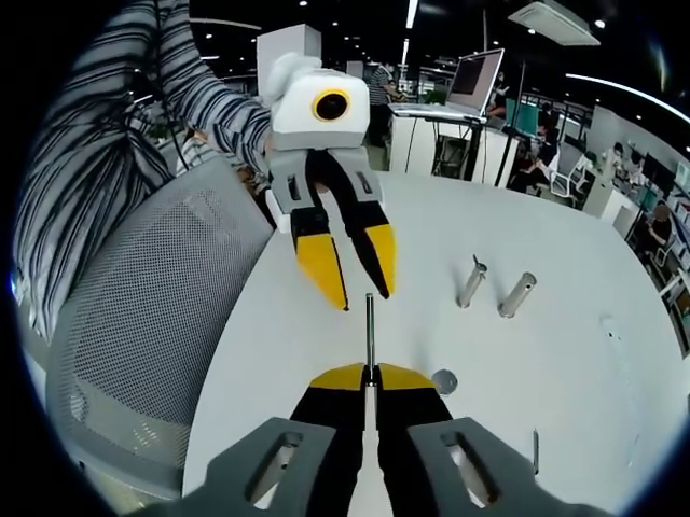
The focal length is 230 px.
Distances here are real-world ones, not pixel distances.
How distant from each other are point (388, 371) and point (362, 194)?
0.387ft

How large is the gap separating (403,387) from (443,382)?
0.065 m

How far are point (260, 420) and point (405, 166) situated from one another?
2.158 m

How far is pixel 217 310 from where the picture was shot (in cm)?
24.6

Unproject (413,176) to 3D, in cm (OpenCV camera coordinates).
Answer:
(13.5, -21.8, 52.9)

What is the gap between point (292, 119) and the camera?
5.19 inches

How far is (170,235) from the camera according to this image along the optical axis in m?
0.202

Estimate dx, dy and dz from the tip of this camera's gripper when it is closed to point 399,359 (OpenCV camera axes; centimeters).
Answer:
(3.5, 3.2, 8.1)

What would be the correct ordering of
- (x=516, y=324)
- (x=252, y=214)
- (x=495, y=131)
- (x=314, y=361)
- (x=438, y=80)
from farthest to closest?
1. (x=438, y=80)
2. (x=495, y=131)
3. (x=252, y=214)
4. (x=516, y=324)
5. (x=314, y=361)

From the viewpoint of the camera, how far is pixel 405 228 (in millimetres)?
363

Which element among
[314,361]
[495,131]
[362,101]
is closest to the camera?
[362,101]

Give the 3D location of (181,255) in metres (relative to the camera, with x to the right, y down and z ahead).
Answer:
(-0.214, -0.009, 0.213)

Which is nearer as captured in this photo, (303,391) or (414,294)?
(303,391)

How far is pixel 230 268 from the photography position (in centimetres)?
27.8

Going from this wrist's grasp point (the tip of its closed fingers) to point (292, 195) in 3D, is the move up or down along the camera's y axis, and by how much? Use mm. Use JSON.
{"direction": "up", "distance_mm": 108}

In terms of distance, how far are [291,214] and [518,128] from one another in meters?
1.876

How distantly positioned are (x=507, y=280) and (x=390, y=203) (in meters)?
0.253

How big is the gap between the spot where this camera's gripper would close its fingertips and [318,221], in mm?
94

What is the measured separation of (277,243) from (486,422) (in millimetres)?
353

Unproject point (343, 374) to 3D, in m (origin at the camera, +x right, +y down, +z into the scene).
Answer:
(-0.007, 0.052, 0.097)

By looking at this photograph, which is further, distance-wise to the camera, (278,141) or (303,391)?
(303,391)

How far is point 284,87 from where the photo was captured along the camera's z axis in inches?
4.97

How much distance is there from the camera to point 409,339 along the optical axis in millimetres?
222

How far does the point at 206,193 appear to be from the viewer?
0.254 metres

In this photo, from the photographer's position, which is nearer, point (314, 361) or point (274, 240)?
point (314, 361)

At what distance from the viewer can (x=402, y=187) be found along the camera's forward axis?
1.556 ft

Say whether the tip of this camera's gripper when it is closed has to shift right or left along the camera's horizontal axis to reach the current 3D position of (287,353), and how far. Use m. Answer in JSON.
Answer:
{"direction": "left", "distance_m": 0.076}
